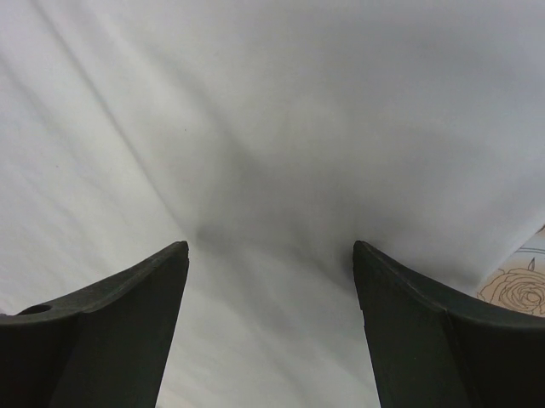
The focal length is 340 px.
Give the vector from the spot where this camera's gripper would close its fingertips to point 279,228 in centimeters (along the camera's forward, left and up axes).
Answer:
(0.9, -0.5, 0.9)

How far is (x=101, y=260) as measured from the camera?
8.37 inches

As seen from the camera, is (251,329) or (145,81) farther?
(251,329)

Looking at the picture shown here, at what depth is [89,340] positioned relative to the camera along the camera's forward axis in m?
0.071

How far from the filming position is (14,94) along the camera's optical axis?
0.178 meters

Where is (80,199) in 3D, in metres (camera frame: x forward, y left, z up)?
(0.195, 0.113, 0.005)

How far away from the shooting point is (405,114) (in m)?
0.120

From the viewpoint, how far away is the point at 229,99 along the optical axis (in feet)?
0.459

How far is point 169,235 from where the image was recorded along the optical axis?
0.184 m

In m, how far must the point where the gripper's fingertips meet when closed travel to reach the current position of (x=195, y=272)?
0.061

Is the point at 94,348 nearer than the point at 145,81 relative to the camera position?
Yes

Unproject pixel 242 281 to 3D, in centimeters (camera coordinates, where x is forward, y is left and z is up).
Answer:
(18.1, 1.6, -4.0)

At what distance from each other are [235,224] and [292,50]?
0.274 ft

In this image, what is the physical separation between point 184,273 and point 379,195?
89 millimetres

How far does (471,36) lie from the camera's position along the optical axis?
4.12 inches

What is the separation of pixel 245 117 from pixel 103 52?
0.074 meters

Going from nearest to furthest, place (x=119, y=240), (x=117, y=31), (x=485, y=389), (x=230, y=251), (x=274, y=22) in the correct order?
(x=485, y=389)
(x=274, y=22)
(x=117, y=31)
(x=230, y=251)
(x=119, y=240)

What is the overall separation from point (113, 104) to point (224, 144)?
0.060m

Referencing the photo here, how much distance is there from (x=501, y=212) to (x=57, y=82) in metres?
0.208

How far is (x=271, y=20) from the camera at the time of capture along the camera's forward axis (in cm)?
12.2

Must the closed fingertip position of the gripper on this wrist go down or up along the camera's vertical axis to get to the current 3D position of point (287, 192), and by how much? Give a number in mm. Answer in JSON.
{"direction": "up", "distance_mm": 26}

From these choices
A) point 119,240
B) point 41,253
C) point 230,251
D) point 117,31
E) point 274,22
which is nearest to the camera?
point 274,22

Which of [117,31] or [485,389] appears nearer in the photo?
[485,389]

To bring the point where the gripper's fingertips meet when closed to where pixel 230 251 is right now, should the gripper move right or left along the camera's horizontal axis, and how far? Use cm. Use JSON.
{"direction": "left", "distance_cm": 2.1}

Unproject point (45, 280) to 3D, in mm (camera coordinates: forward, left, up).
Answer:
(244, 168, -54)

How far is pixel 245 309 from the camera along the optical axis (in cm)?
18.9

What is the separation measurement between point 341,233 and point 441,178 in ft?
0.153
